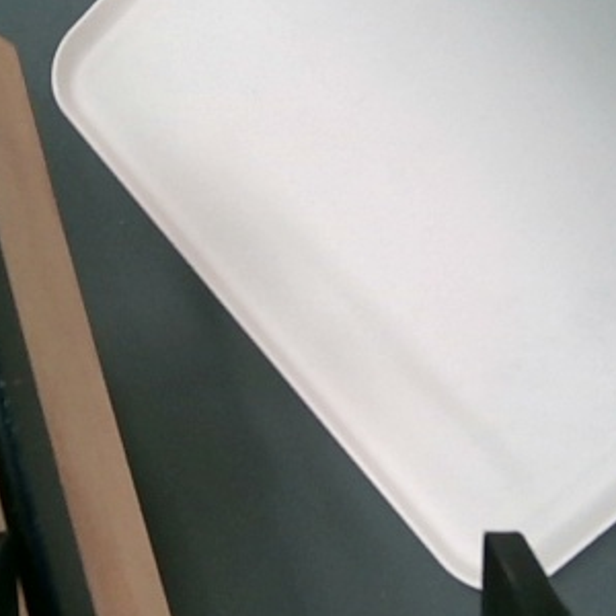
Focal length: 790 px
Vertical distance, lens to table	0.404 m
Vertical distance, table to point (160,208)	0.000 m
